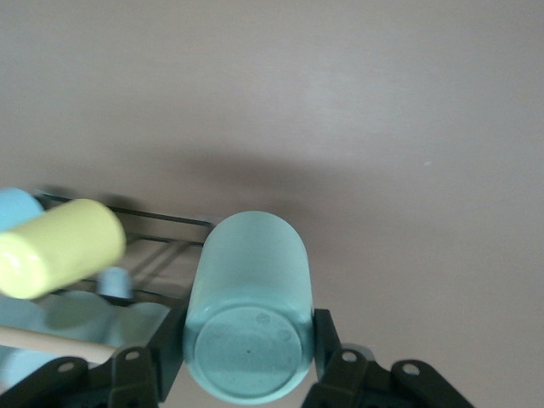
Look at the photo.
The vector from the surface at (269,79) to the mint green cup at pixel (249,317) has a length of 11.5 inches.
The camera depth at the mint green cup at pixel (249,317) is 5.1 inches.
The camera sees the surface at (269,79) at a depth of 14.1 inches.
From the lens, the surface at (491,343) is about 16.3 inches away.
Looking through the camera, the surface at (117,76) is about 14.5 inches away.
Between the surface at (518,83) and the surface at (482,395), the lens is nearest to the surface at (518,83).
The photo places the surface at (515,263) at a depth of 15.2 inches.
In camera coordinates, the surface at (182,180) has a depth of 15.4 inches.
